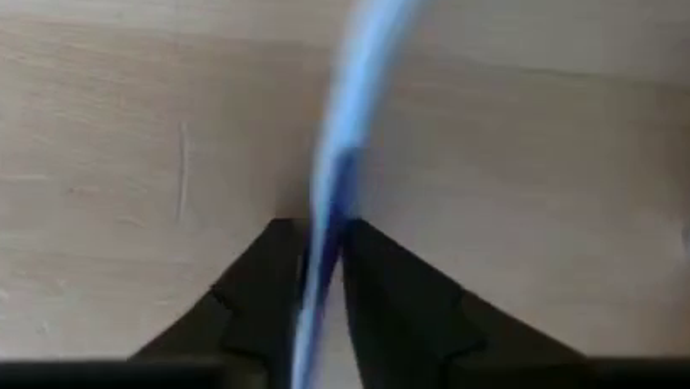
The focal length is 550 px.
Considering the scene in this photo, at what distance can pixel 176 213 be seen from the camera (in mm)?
98

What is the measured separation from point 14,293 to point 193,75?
0.058m

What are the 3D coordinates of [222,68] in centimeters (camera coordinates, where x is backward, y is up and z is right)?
(-8.9, 2.1, -2.1)

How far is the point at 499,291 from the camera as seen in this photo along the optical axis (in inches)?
4.46

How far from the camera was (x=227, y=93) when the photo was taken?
0.091 m

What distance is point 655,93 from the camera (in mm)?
100

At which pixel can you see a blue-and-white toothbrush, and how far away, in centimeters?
[369, 70], 9.2 centimeters

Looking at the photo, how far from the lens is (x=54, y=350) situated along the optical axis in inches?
4.28

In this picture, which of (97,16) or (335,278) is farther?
(335,278)

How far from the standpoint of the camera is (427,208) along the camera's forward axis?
105 mm

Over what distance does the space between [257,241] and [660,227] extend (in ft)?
0.248

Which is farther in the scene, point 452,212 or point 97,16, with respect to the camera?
point 452,212

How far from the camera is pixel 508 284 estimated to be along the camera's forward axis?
0.371ft

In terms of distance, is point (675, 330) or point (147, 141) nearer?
point (147, 141)

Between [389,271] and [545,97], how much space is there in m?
0.042

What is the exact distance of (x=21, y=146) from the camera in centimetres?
9.1

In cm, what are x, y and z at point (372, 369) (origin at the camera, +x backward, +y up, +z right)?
(-8.9, -2.7, 0.4)
